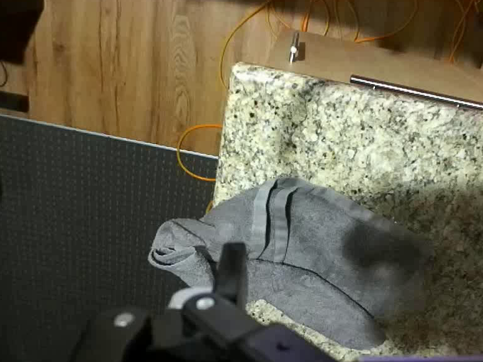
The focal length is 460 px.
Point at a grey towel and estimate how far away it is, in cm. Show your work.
Location: (338, 261)
Edge pixels: (206, 216), (424, 301)
Size in the image = sqrt((424 - 206)^2 + (301 - 216)^2) = 234 px
Real size ≈ 36.8 cm
Depth = focal length * real size / size in the image = 460 * 36.8 / 234 = 72.3 cm
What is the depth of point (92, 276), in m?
1.767
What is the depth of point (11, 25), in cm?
141.6
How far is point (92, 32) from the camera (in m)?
1.419
